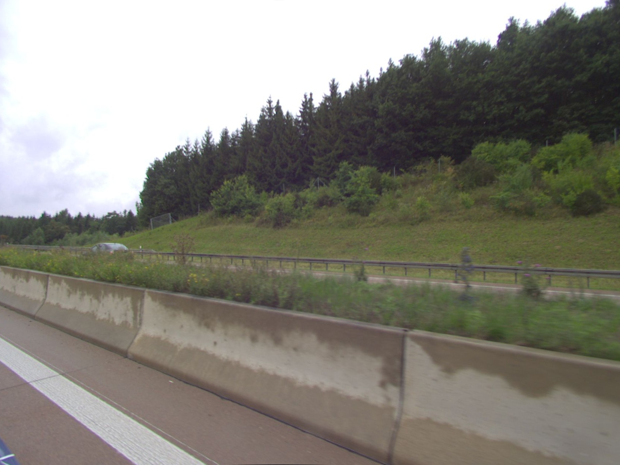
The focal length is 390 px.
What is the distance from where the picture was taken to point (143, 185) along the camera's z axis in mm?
66382

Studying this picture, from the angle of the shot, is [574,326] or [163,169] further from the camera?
[163,169]

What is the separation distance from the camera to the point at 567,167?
3025 cm

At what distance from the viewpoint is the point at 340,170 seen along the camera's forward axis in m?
52.0

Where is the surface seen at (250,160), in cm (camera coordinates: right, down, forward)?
(-906, -1057, 5785)

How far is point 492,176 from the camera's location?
3551 centimetres

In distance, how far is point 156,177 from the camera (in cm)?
6574

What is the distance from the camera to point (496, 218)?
29.2 m

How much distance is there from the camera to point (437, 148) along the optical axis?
4727 centimetres

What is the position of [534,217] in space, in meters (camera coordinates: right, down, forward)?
(15.43, -1.02, 27.90)

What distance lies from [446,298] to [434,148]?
47.1 metres

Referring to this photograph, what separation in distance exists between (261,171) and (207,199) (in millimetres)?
10618

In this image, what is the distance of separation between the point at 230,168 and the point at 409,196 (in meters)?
32.6

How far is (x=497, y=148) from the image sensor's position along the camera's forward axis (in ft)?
120

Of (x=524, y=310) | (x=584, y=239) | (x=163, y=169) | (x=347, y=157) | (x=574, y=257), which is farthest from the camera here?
(x=163, y=169)

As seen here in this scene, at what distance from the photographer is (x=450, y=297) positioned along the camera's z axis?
152 inches

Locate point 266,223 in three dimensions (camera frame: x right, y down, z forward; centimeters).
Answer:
(-495, -95, 4367)

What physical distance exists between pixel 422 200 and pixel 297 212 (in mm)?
14362

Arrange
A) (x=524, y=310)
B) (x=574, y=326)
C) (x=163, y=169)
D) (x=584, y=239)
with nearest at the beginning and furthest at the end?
(x=574, y=326) → (x=524, y=310) → (x=584, y=239) → (x=163, y=169)

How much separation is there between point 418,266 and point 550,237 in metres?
9.81

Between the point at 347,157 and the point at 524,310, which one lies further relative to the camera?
the point at 347,157

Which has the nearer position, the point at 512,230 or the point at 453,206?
the point at 512,230

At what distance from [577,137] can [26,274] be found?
3969 cm
